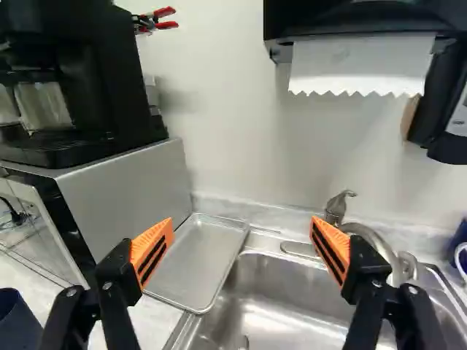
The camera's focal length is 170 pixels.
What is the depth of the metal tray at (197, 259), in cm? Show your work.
True size ≈ 30.9 cm
Opposite edges: (175, 305), (218, 217)
Size in the image = √((218 - 175)² + (305 - 217)²) = 98 px
Depth = focal length × true size / size in the image = 170 × 30.9 / 98 = 53.6 cm
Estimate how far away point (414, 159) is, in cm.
44.7
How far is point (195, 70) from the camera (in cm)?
51.5
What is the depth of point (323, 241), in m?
0.152
